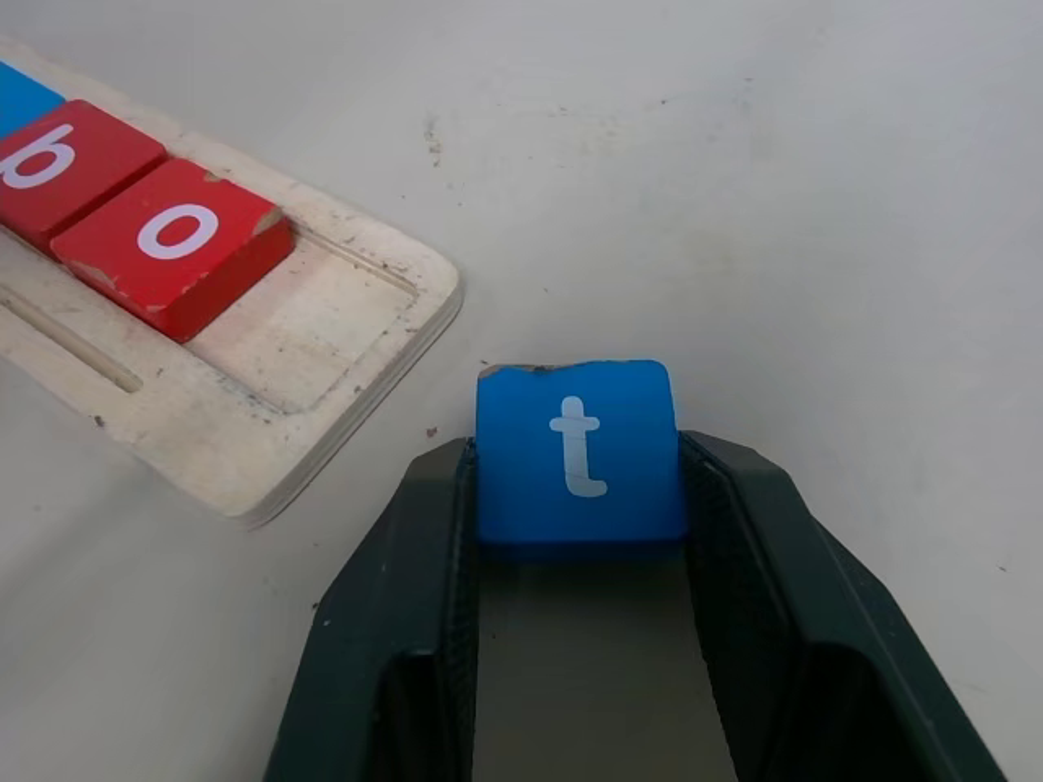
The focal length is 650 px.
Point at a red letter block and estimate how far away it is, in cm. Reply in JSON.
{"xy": [183, 243], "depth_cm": 11.7}
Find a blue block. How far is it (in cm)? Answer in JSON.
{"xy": [577, 440], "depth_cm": 9.3}
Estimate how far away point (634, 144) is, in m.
0.143
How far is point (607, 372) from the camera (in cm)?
9.9
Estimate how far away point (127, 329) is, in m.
0.114
